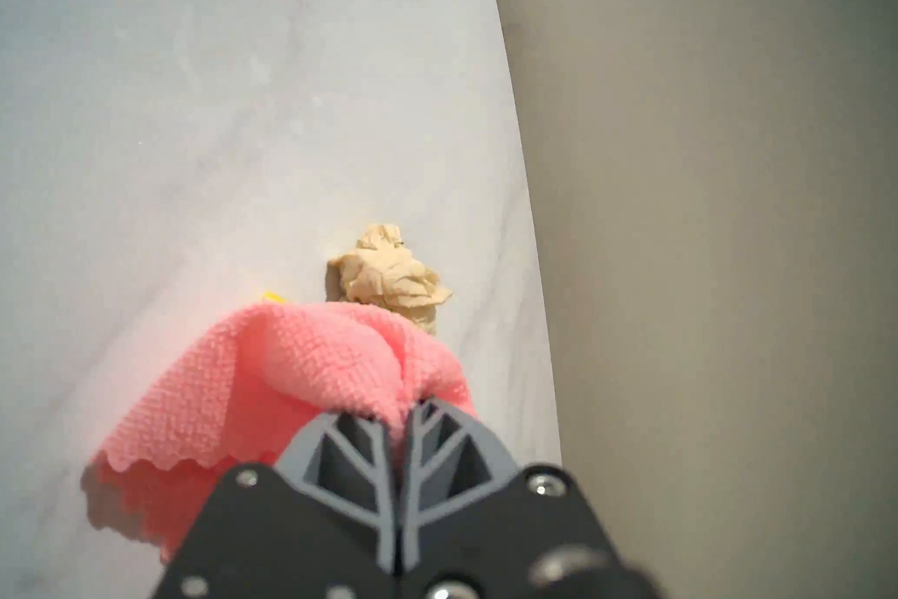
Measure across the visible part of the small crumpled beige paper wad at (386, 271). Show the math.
Actual span ≈ 6.2 cm
Edges: (337, 255), (451, 292)
Apparent span = √((451 − 337)² + (292 − 255)²) = 120 px
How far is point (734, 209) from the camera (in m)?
0.731
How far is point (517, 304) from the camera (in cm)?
56.3
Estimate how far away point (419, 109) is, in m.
0.337
